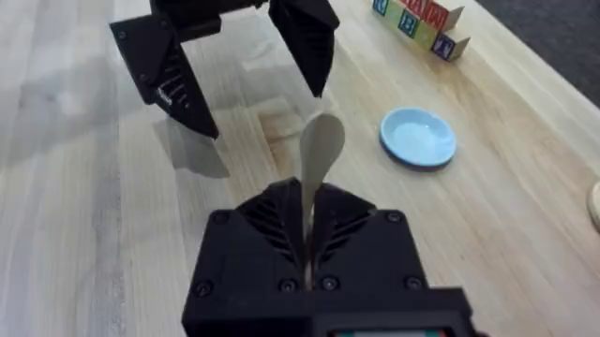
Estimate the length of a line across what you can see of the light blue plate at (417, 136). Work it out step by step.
Actual size ≈ 7.8 cm
Edges: (382, 120), (453, 155)
Size in the image = sqrt((453 - 382)^2 + (155 - 120)^2) = 79 px
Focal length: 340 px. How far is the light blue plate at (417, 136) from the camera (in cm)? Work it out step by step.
Distance = focal length * actual size / size in the image = 340 * 7.8 / 79 = 33.6 cm
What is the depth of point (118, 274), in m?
0.257
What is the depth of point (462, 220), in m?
0.310
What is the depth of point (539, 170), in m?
0.354
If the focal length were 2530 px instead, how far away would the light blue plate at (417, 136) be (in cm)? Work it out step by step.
Distance = focal length * actual size / size in the image = 2530 * 7.8 / 79 = 249.8 cm
